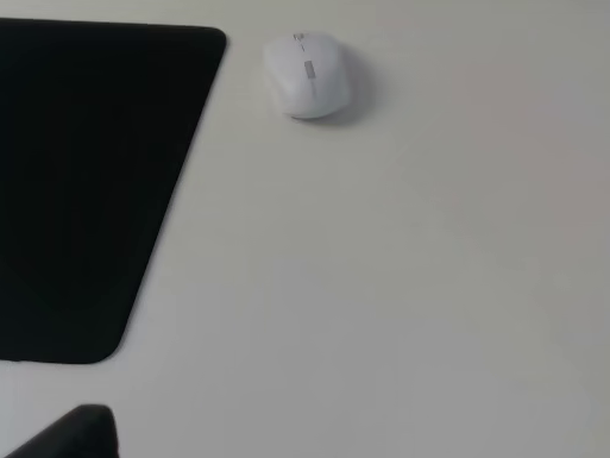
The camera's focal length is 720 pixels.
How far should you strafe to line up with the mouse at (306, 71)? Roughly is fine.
left: 4 centimetres

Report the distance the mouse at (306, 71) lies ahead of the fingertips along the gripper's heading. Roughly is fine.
44 centimetres

